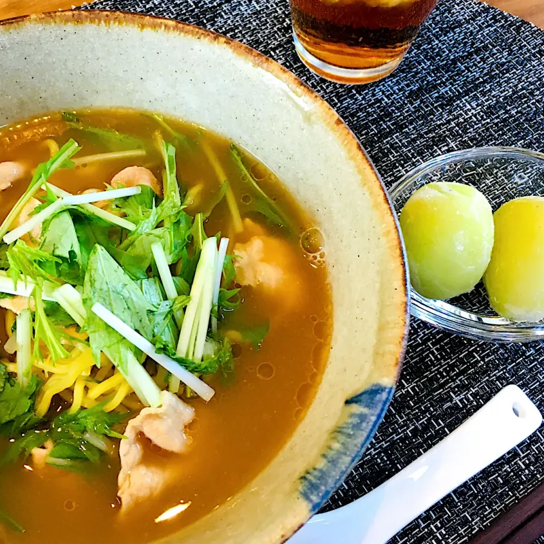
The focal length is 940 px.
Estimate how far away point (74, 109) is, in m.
0.328
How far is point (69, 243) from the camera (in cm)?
27.8
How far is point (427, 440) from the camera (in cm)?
28.9
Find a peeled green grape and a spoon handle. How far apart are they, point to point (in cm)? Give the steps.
Peeled green grape: pixel (447, 238), depth ≈ 29.6 cm
Spoon handle: pixel (447, 465), depth ≈ 27.9 cm
Difference in the image plane ≈ 6.8 cm
Depth difference = 29.6 - 27.9 = 1.7 cm
Total distance = sqrt(difference in the image plane^2 + depth difference^2) = sqrt(6.8^2 + 1.7^2) = 7.0 cm
